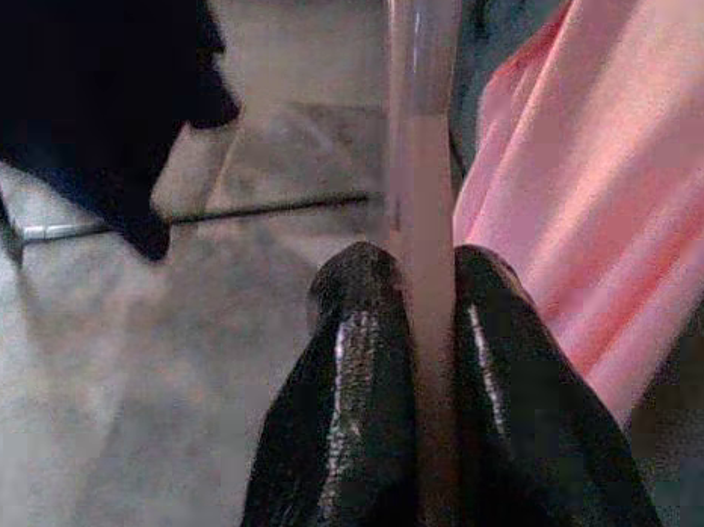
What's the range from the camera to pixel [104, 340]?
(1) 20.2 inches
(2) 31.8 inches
(2) 31.8 inches

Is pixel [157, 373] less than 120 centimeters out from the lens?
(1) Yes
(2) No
(1) Yes

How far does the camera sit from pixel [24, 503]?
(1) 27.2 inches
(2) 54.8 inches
(1) 27.2 inches

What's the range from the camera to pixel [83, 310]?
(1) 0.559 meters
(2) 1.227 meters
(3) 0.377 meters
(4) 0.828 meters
(4) 0.828 meters

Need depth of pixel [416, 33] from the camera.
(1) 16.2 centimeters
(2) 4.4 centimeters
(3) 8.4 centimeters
(3) 8.4 centimeters

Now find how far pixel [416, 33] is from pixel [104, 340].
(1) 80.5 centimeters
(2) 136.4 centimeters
(1) 80.5 centimeters

